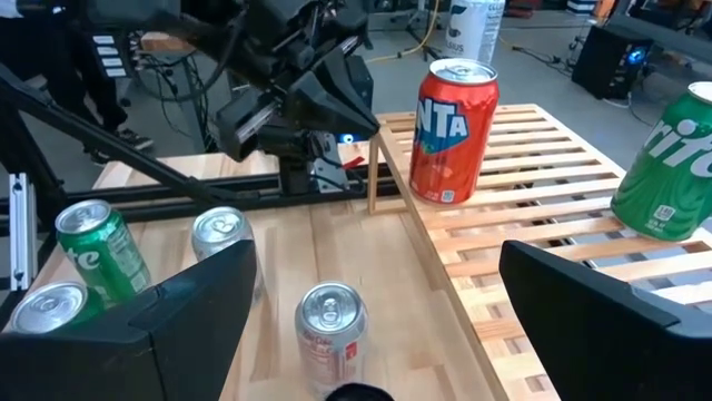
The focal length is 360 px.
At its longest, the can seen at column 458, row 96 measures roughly 0.129 metres.
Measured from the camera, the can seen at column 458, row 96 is 0.289 metres away.
